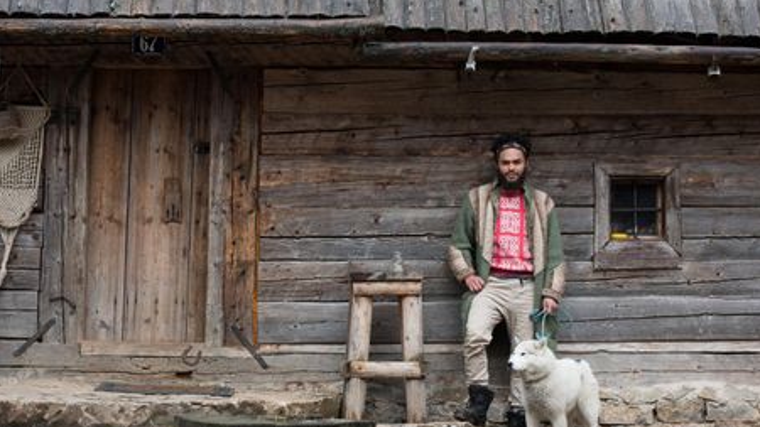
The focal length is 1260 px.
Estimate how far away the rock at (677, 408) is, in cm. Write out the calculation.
Endpoints: (655, 409), (705, 407)
True size ≈ 38.3 cm
Size in pixels = √((705 − 655)² + (409 − 407)²) = 50 px
Depth = focal length × true size / size in pixels = 1260 × 38.3 / 50 = 965.2 cm
